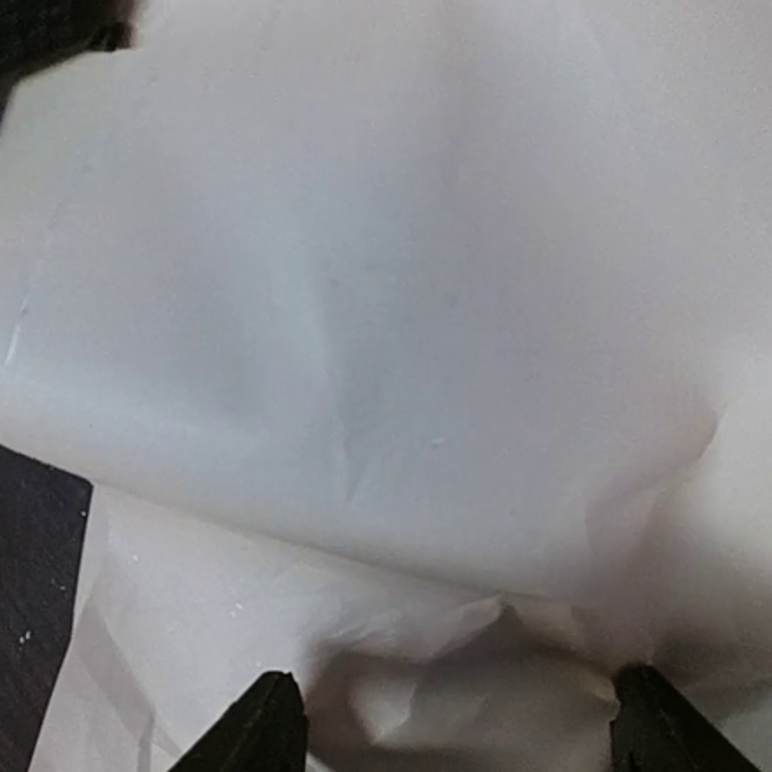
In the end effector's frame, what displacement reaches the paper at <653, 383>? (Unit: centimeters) 2.4 to the right, 5.9 up, 0.3 forward
